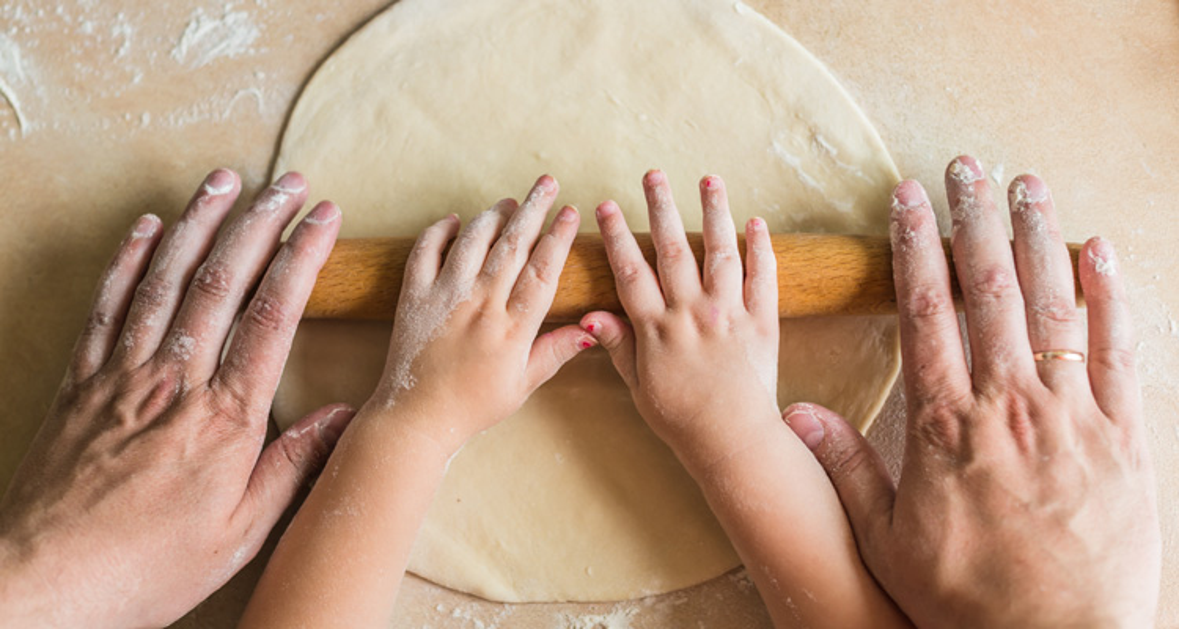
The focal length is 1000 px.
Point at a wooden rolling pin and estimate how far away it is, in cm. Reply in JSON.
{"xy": [593, 279], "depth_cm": 37.5}
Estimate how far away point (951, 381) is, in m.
0.36
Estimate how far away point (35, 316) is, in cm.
43.3
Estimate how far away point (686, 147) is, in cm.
40.8
